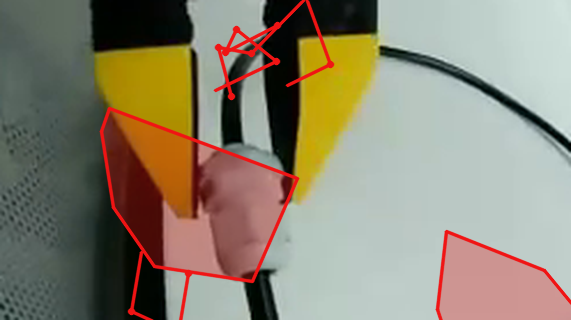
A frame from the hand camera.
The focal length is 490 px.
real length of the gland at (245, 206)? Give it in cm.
3.0
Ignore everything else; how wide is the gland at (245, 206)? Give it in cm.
1.7
